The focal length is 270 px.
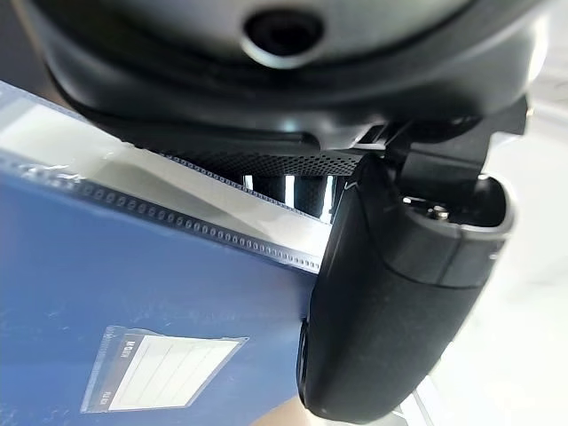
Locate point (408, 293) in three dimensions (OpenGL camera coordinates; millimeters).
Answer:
(27, -17, -64)

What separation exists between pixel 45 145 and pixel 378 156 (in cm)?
8.3

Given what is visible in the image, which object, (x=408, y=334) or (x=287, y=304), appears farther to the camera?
(x=287, y=304)

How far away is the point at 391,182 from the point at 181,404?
163 millimetres

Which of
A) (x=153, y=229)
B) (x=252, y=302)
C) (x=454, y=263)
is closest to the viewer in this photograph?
(x=454, y=263)

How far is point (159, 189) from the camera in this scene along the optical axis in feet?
0.26

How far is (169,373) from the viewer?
0.402 feet

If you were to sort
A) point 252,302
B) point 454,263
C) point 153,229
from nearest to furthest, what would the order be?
1. point 454,263
2. point 153,229
3. point 252,302

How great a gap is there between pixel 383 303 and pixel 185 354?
9.5cm

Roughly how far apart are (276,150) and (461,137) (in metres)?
0.04

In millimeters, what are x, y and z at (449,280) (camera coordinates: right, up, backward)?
(34, -13, -60)

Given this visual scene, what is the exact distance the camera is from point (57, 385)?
116 mm

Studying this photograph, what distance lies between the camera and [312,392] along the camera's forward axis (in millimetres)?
85

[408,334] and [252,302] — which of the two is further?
[252,302]

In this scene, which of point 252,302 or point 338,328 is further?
point 252,302

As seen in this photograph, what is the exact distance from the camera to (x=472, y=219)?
2.38 inches

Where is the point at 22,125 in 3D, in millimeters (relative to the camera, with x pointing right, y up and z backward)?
(-69, 24, -66)

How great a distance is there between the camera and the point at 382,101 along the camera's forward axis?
0.05 m

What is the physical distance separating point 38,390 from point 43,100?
0.12 meters

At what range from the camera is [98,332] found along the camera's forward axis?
0.339 feet

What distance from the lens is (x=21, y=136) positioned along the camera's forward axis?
0.06 metres

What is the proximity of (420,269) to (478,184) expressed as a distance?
0.03m

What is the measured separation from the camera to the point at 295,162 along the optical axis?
100 millimetres
